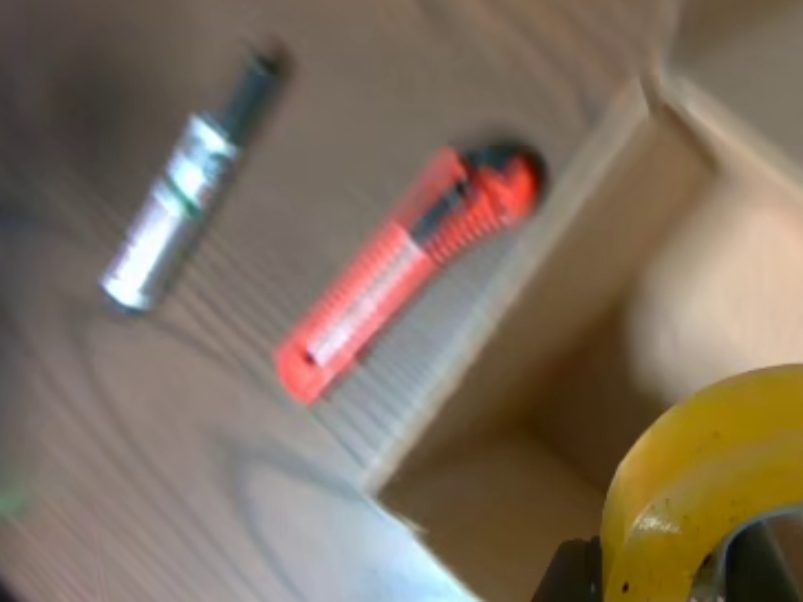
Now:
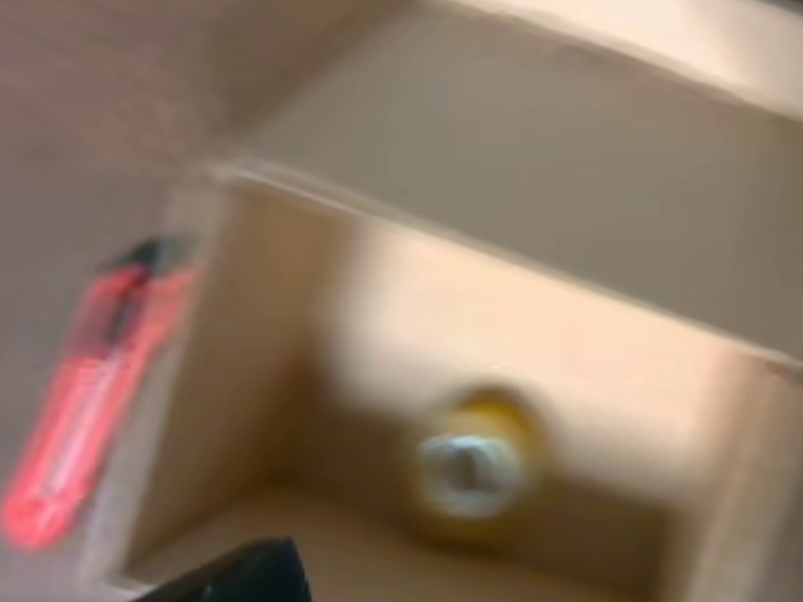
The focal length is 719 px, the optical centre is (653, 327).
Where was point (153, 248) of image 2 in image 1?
[498, 148]
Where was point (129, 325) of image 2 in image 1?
[451, 214]
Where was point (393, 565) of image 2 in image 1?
hidden
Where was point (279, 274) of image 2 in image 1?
[638, 217]
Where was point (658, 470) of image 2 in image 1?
out of view
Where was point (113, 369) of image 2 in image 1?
[423, 253]
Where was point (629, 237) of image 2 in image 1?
out of view
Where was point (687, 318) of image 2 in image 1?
out of view
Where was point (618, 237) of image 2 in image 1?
out of view
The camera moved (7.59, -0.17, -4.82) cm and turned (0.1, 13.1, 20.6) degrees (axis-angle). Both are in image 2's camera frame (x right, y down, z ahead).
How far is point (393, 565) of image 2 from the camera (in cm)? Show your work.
Match in image 1: hidden, so can't triangulate
Estimated depth ≈ 29.5 cm
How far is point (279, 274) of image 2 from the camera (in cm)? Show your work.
Match in image 1: (638, 217)
Lens distortion: small
Corrected for the turn = (638, 217) rotated by (-0.1, -13.1, -20.6) degrees = (434, 257)
Shift in x = 434 − 279 = 155 px
Pixels from centre = 434 − 653 = -219 px
Depth = (focal length × move right − pixels from centre × move ahead) ÷ shift = (719 × 7.59 − (-219) × (-4.82)) ÷ 155 = (5457.21 − 1055.58) ÷ 155 = 4401.63 ÷ 155 = 28.4 cm
